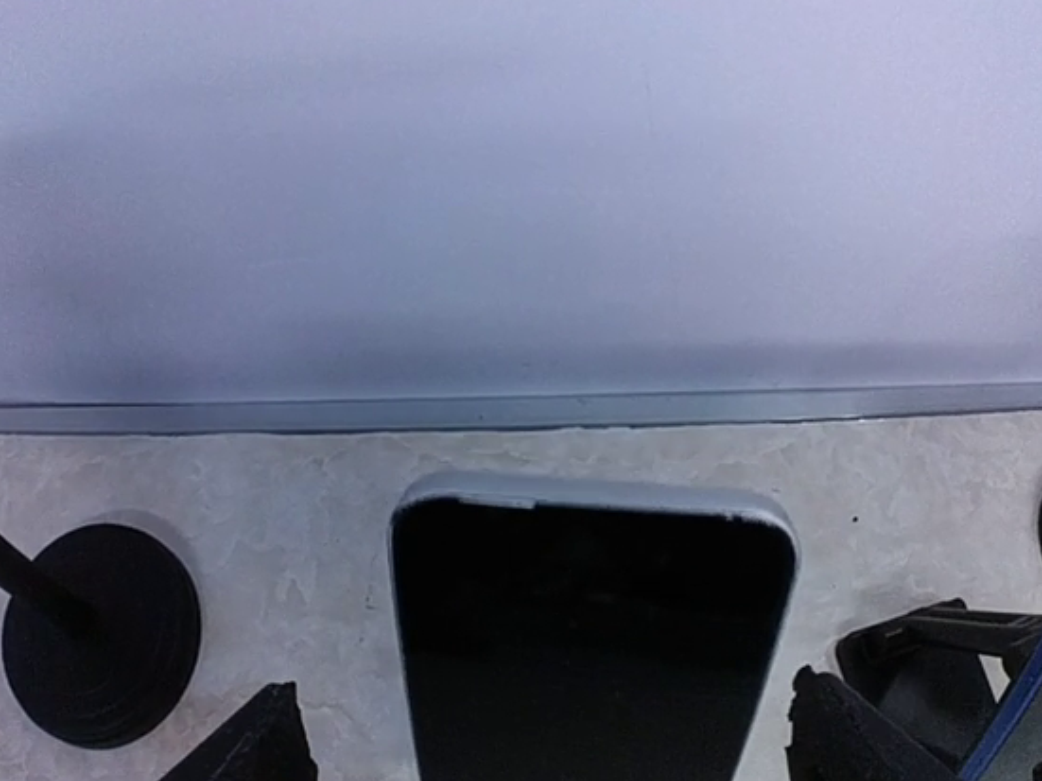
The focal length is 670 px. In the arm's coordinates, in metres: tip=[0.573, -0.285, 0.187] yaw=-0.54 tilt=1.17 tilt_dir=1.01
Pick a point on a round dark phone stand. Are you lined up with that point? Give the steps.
Round dark phone stand: at (104, 624)
Going straight down, the gripper lands at: (541, 756)
Error right in the picture ≈ -0.196 m
Error up in the picture ≈ 0.060 m
Picture right, in the arm's axes = (cos(yaw), sin(yaw)) = (cos(-0.54), sin(-0.54)) = (0.858, -0.514)
Picture up, in the arm's axes = (-sin(yaw), cos(yaw)) = (0.514, 0.858)
Move = error right × picture right + error up × picture up = -0.196 × (0.858, -0.514) + 0.060 × (0.514, 0.858) = (-0.137, 0.152) m
New position = tip + move = (0.573, -0.285) + (-0.137, 0.152) = (0.436, -0.133) m
Length of the move = √((-0.137)² + 0.152²) = 0.205 m
Lined up (within 0.02 m)? 0.205 ≥ 0.02, so no
